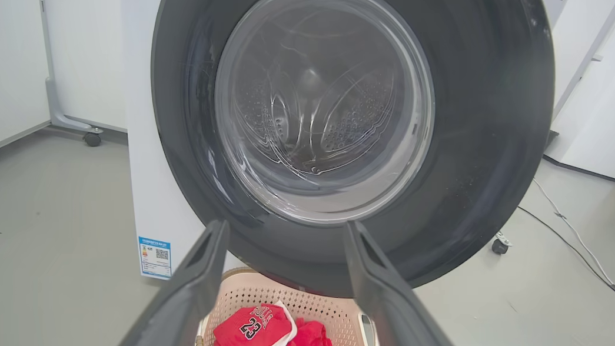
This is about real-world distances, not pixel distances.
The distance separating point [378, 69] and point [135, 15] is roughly 0.337 meters.
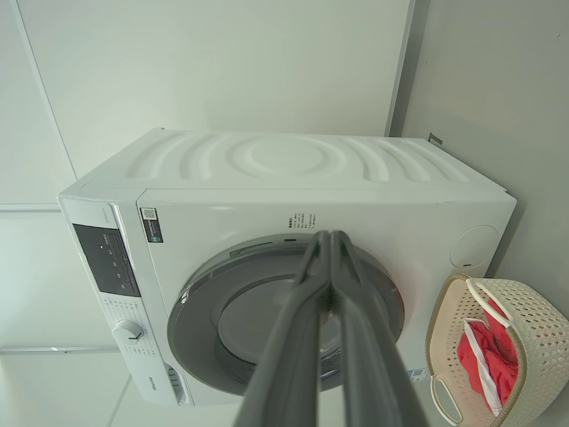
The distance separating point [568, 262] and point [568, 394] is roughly 0.213 meters.
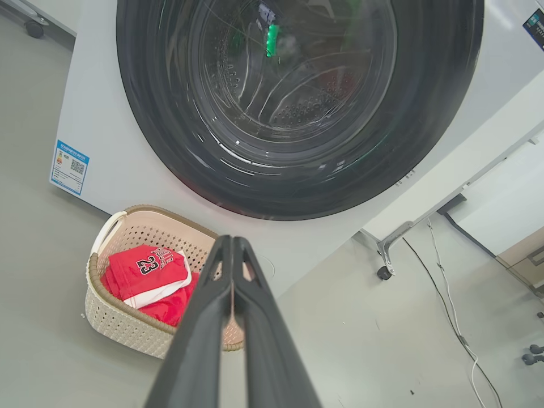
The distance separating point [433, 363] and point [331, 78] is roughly 0.951 meters.
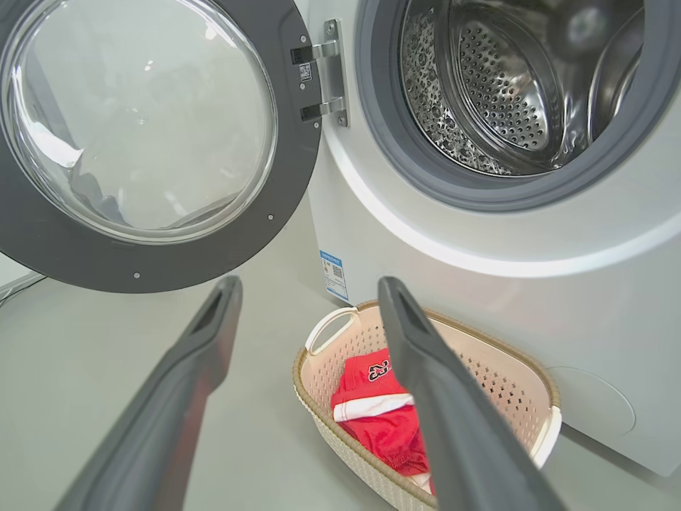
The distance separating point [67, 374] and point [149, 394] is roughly 0.897 meters.
